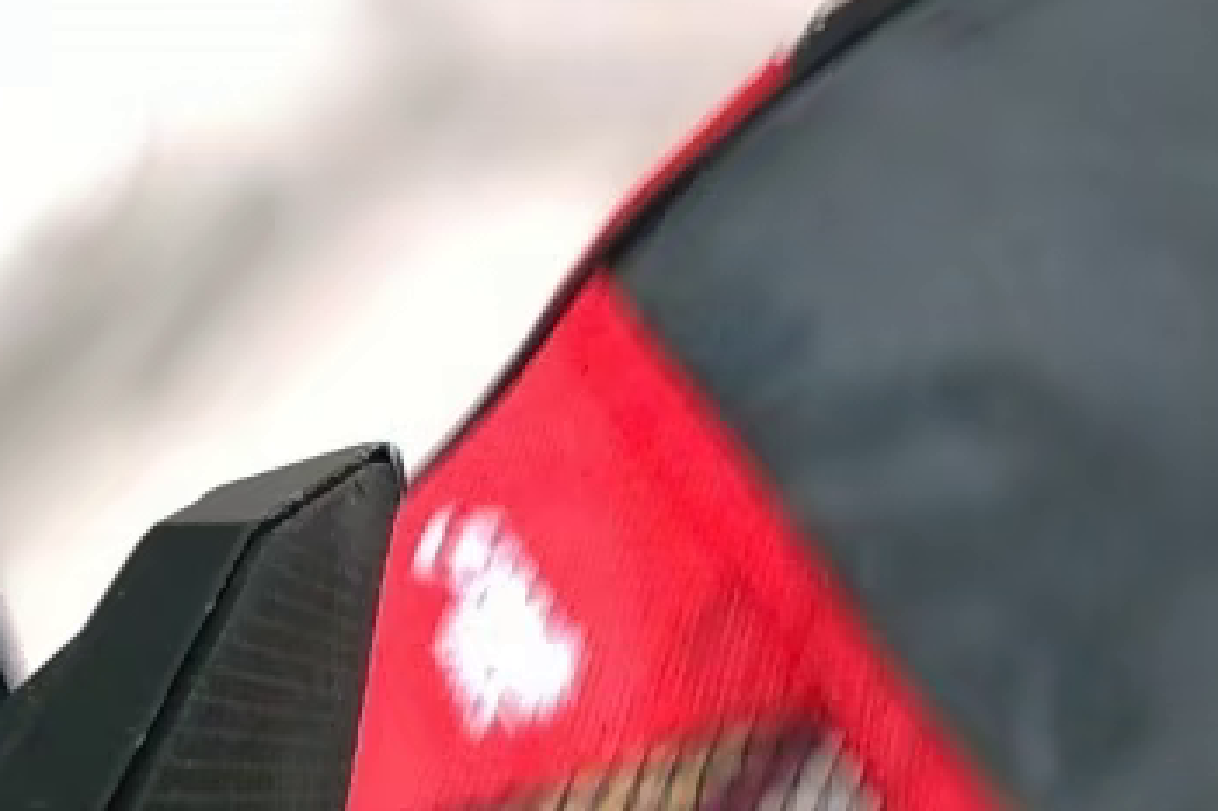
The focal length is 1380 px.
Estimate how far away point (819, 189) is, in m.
0.23
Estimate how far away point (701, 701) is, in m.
0.18
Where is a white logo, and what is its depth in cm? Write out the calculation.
Location: (506, 645)
Opposite edges: (437, 635), (547, 591)
Size in pixels = sqrt((547 - 437)**2 + (635 - 591)**2) = 118 px
Actual size ~ 1.7 cm
Distance = focal length * actual size / size in pixels = 1380 * 1.7 / 118 = 19.9 cm
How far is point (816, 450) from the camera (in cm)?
20.2
